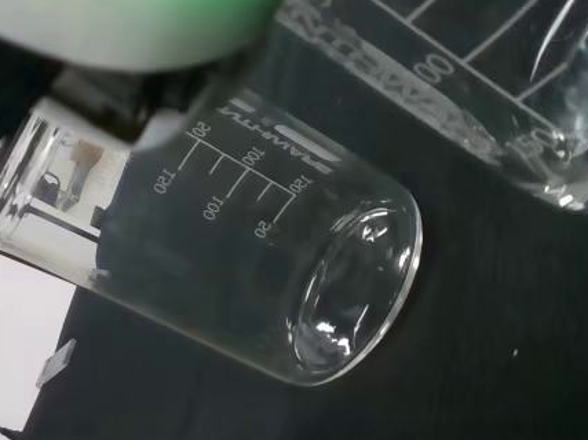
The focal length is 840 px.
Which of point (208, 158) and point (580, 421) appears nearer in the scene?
point (580, 421)

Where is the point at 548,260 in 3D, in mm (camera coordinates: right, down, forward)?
(50, 8, 169)

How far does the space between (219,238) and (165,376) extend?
0.106 meters

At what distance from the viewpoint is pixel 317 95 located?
330mm

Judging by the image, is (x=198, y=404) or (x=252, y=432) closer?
(x=252, y=432)

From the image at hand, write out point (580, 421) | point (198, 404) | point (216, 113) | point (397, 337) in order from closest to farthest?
1. point (580, 421)
2. point (397, 337)
3. point (216, 113)
4. point (198, 404)

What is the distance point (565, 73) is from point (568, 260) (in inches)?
1.84

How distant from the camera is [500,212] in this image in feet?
0.624

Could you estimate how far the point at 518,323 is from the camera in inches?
6.60

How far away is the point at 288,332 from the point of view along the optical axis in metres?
0.238

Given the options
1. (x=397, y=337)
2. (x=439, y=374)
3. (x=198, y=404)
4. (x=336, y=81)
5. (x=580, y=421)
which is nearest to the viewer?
(x=580, y=421)

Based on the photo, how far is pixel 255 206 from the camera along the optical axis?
0.808ft

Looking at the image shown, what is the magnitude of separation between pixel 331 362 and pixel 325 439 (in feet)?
0.068

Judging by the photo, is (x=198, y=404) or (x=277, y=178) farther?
(x=198, y=404)

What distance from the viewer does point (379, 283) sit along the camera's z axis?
217 millimetres

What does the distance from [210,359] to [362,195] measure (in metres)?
0.094

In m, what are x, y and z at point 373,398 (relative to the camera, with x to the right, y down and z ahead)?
(0.018, 0.041, 0.197)

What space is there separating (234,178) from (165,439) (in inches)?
4.14

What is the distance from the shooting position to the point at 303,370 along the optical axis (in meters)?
0.225

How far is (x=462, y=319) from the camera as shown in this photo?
183mm

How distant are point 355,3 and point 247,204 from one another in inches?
4.92

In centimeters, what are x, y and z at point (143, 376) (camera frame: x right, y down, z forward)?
(-6.2, 6.5, 34.5)

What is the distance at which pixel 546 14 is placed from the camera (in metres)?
0.123
